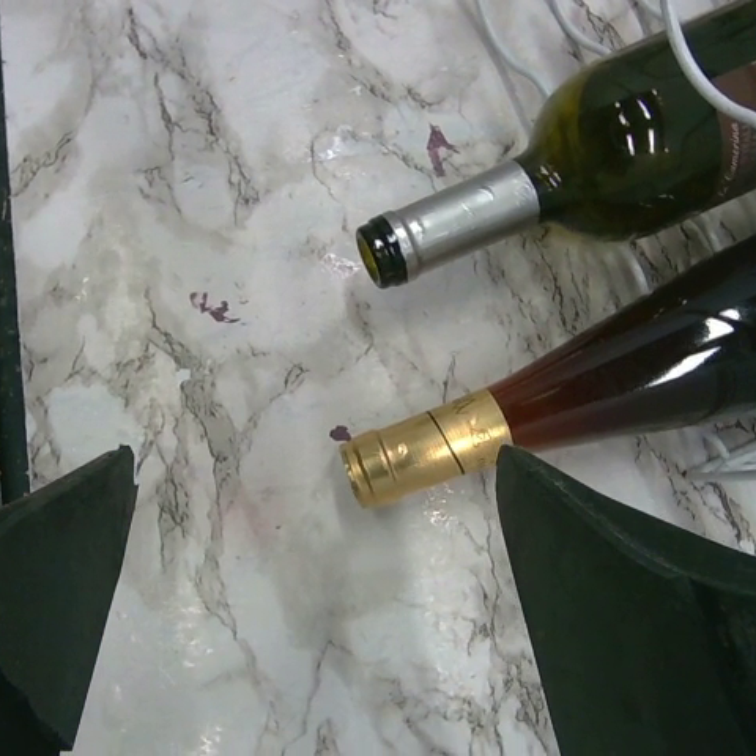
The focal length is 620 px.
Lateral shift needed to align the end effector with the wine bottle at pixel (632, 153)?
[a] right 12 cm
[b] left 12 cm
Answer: a
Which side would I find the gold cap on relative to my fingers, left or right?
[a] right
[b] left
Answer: a
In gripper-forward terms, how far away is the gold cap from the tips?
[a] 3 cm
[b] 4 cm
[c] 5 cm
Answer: c
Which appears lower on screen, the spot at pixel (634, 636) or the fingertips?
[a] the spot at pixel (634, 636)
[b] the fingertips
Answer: a
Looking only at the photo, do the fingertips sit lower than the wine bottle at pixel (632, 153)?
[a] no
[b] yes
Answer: b
